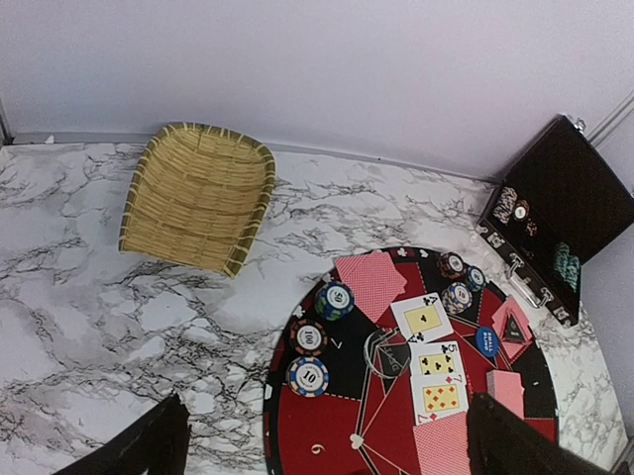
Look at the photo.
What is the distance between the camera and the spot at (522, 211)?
Around 0.647 metres.
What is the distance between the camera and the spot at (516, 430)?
Around 0.065 metres.
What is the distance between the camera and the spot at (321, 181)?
Around 0.490 metres.
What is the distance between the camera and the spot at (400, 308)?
Around 0.416 metres.
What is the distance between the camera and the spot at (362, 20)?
Around 0.360 metres.
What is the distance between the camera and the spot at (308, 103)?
Around 0.461 metres.
